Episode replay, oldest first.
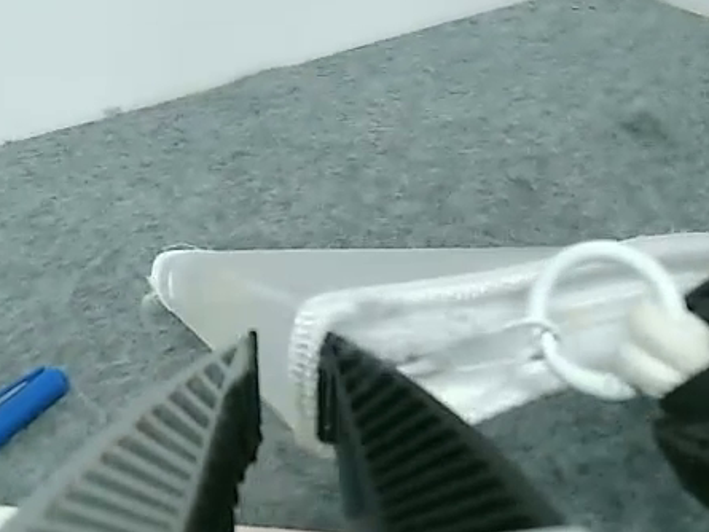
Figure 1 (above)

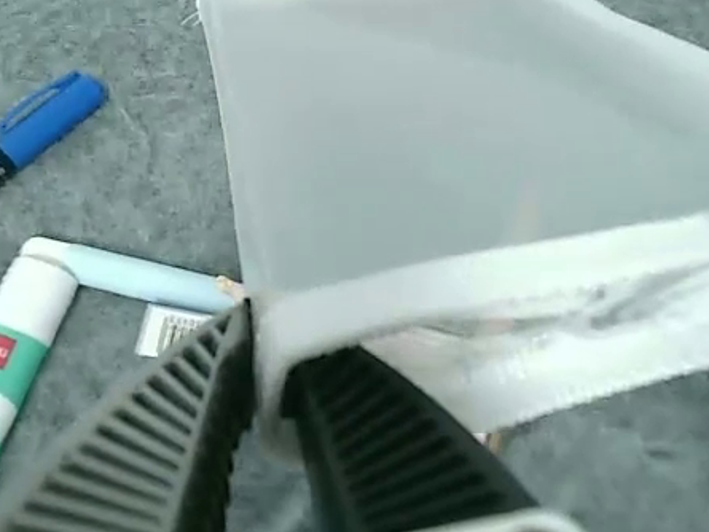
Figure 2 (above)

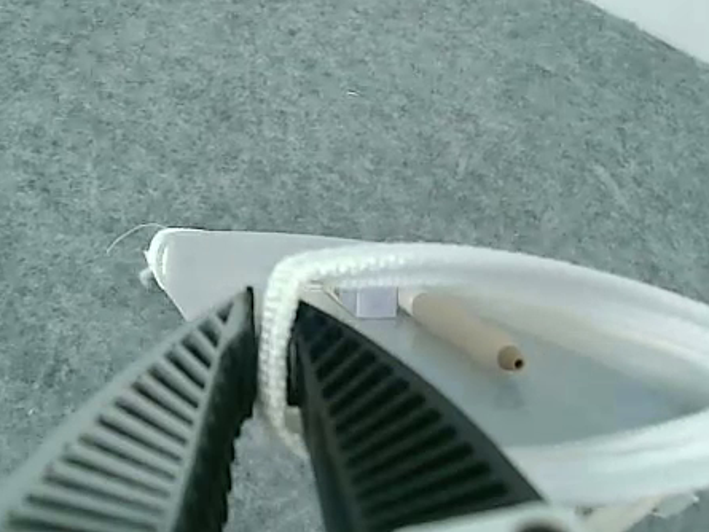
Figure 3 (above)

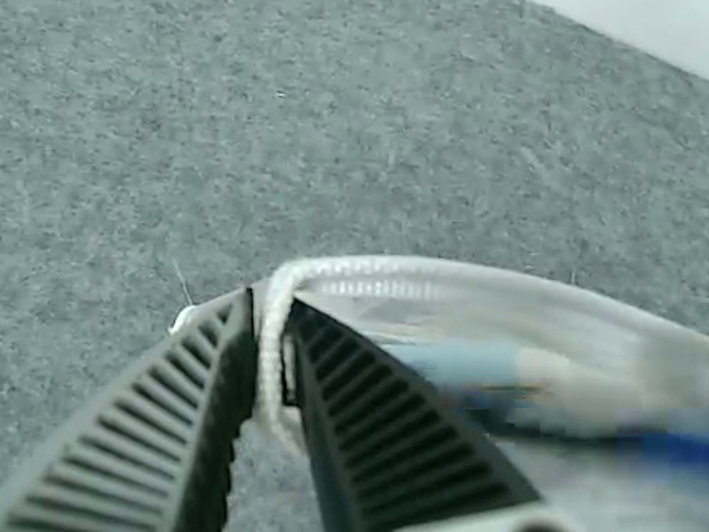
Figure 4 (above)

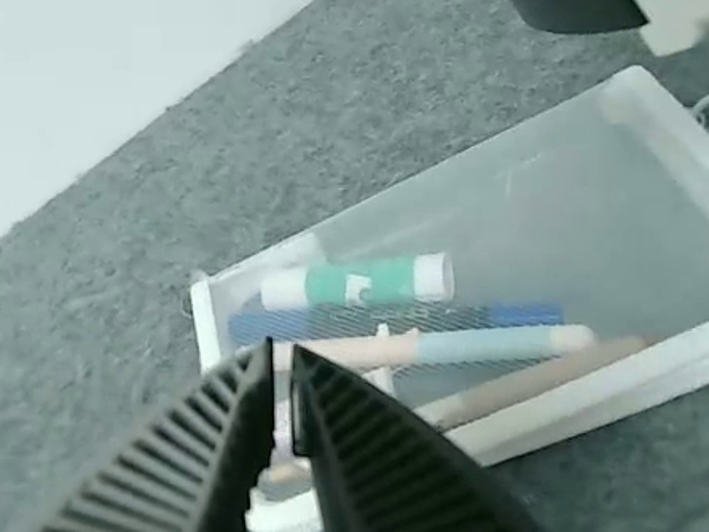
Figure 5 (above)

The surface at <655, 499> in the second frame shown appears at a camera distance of 22.2 cm.
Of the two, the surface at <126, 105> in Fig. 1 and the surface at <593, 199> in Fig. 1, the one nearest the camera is the surface at <593, 199> in Fig. 1.
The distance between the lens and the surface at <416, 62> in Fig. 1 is 56.6 cm.
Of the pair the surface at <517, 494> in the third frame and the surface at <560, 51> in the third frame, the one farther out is the surface at <560, 51> in the third frame.
